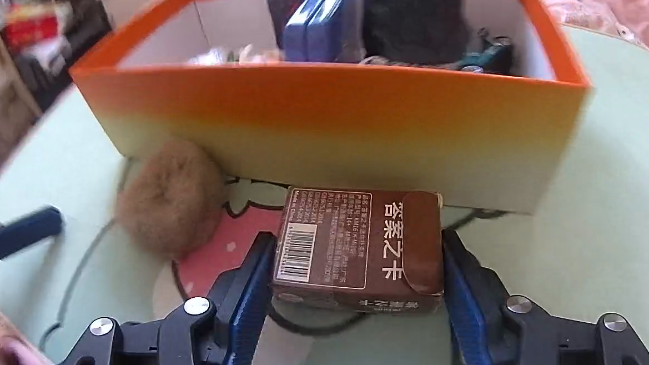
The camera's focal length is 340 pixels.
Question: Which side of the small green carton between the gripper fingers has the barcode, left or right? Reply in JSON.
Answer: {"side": "left", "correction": "the carton between the fingers is brown, not green"}

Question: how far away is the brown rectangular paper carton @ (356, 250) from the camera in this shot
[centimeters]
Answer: About 10.5 centimetres

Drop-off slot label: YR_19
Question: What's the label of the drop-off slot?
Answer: It's YR_19.

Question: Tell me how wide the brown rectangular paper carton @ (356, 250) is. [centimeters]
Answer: About 5.3 centimetres

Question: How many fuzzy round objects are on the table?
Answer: There is one fuzzy round object.

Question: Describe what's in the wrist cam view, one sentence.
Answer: Two dark gripper fingers sit on either side of a small brown box with Chinese text, with a fuzzy brown round object and an open orange-to-cream box of assorted items behind it on a pale green surface.

